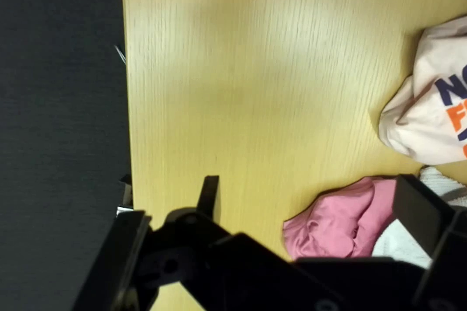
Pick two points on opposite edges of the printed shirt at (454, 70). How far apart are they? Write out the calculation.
Real span ≈ 19.0 cm
Endpoints: (454, 18), (454, 162)
Apparent span = 162 - 18 = 144 px
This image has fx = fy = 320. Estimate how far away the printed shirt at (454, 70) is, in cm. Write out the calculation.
Depth = focal length * real span / apparent span = 320 * 19.0 / 144 = 42.2 cm
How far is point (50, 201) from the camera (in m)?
1.437
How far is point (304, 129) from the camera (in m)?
0.464
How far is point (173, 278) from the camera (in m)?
0.115
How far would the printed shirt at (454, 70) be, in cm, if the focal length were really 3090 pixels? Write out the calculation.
Depth = focal length * real span / apparent span = 3090 * 19.0 / 144 = 407.7 cm
